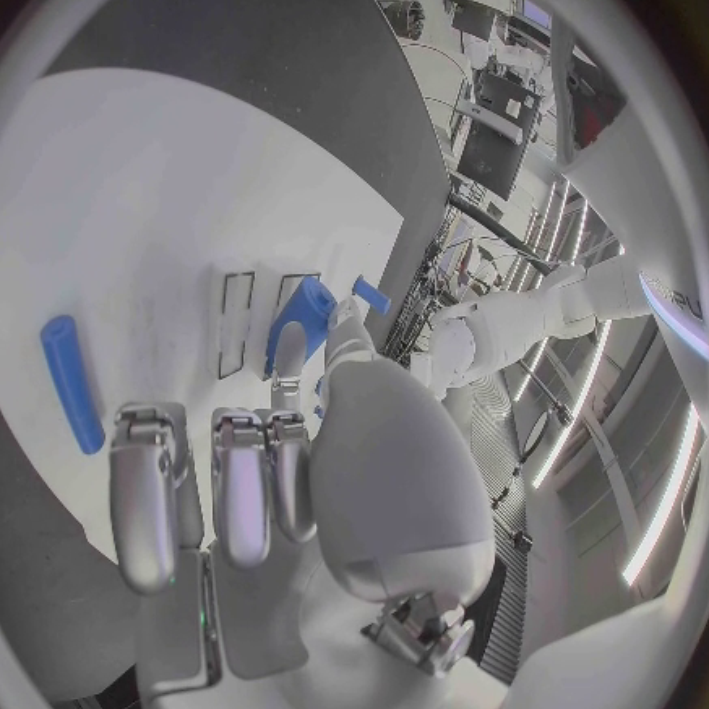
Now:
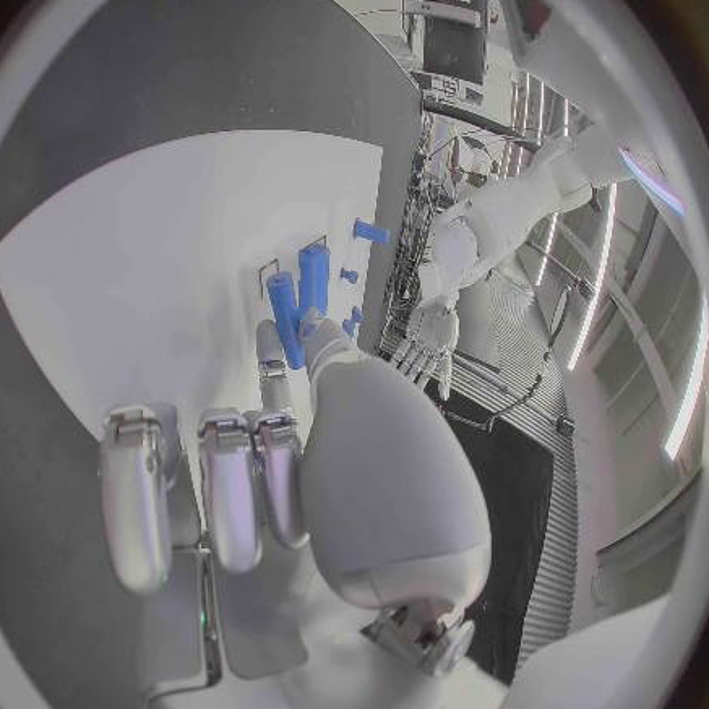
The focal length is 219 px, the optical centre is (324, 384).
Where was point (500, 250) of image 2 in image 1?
[496, 361]
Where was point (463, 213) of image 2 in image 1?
[466, 314]
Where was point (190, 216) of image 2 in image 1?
[165, 171]
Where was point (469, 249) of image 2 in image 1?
[467, 351]
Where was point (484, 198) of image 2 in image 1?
[490, 306]
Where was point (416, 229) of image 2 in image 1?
[414, 314]
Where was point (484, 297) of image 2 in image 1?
[465, 404]
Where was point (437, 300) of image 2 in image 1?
[421, 390]
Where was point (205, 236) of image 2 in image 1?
[176, 202]
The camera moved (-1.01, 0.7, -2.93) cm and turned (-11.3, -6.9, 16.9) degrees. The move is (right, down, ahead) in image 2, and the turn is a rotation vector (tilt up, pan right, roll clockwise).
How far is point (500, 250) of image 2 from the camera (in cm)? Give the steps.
Match in image 1: (496, 361)
Lens distortion: too large to triangulate
Estimated depth ≈ 27.0 cm
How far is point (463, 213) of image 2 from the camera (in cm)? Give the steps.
Match in image 1: (466, 314)
Lens distortion: too large to triangulate
Estimated depth ≈ 29.4 cm
